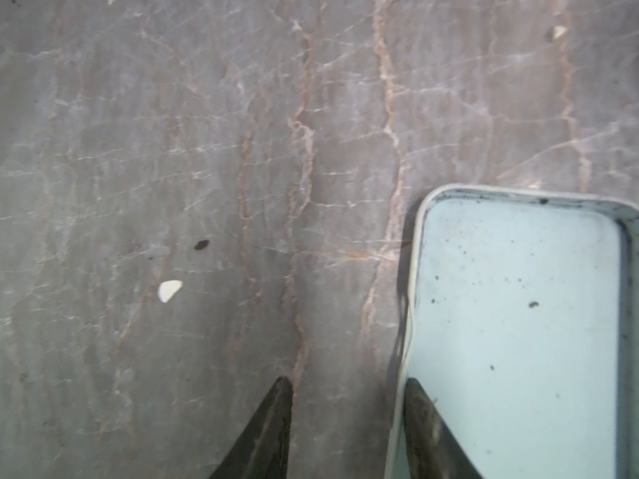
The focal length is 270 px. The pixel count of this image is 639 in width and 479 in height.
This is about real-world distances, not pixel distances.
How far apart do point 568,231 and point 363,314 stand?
7.9cm

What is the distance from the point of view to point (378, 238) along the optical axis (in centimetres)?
10.7

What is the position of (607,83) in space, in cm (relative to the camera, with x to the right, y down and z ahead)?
(10.8, -5.5, 8.8)

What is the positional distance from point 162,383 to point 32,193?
12.6 centimetres

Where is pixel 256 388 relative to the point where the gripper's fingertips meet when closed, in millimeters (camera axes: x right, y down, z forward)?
(-35, 8, 20)

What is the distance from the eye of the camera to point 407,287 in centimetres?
10.0

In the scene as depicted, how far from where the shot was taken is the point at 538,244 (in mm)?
88

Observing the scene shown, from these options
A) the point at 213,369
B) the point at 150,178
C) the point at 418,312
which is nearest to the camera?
the point at 418,312

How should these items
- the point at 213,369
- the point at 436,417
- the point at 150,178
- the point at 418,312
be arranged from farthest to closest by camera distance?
the point at 150,178, the point at 213,369, the point at 418,312, the point at 436,417

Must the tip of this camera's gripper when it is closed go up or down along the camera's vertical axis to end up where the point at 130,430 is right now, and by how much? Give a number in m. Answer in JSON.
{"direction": "down", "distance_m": 0.029}

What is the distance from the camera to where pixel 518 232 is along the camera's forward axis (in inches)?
3.54

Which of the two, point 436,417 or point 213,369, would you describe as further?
point 213,369

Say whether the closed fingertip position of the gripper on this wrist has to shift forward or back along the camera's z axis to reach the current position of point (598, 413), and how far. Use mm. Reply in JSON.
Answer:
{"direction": "back", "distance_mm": 17}

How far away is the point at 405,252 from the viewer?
103 millimetres

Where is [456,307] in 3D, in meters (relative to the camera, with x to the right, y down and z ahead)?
(0.051, 0.023, 0.094)

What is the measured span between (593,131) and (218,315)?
0.536 ft

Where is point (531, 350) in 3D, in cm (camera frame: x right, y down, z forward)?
(7.3, 3.6, 8.5)

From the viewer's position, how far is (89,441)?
0.441ft

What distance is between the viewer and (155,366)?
0.424 ft

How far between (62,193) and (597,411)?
0.25m

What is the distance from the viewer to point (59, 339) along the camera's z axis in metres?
0.15

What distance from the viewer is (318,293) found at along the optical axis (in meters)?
0.11

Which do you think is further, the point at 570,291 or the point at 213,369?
the point at 213,369

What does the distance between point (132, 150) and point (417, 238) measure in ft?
0.49

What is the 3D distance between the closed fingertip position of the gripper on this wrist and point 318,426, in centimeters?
2.3

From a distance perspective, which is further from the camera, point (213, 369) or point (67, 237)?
point (67, 237)

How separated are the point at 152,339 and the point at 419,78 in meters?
0.16
